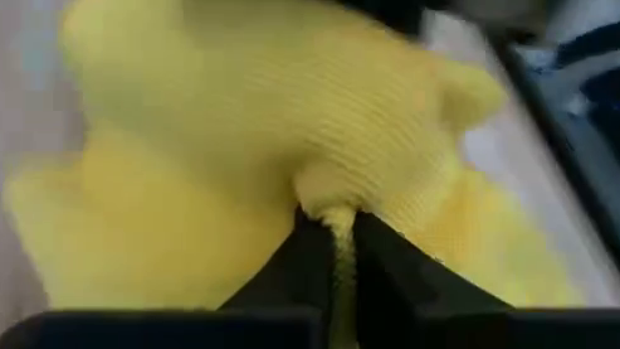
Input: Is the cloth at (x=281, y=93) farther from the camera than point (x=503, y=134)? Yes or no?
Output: No.
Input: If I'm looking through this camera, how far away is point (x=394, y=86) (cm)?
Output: About 9.8 cm.
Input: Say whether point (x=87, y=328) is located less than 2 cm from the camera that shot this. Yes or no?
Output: No.
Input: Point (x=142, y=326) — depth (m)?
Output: Point (x=142, y=326) sits about 0.034 m away.
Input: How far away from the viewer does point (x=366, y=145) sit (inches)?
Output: I'd say 3.7 in.
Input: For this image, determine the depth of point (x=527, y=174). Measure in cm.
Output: 38.7 cm from the camera.
